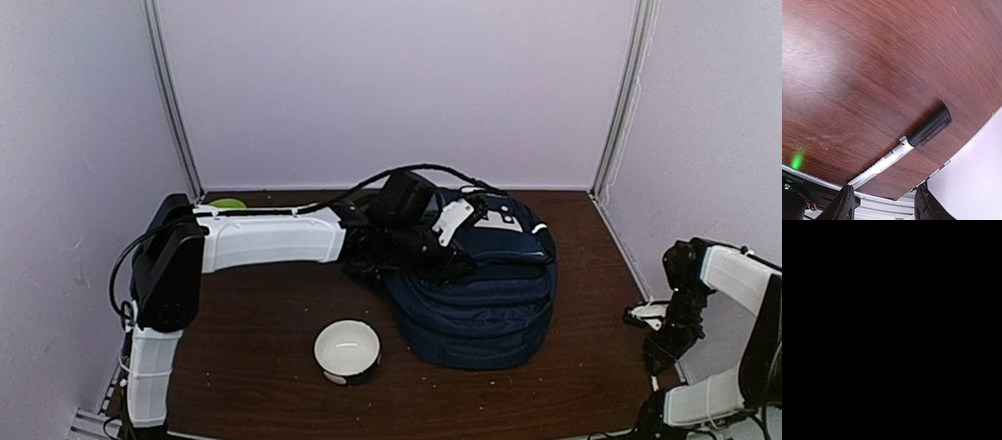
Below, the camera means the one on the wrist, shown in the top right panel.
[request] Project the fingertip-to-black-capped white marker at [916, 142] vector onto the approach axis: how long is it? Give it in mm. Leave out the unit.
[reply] 37
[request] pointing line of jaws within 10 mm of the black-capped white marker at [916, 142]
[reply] no
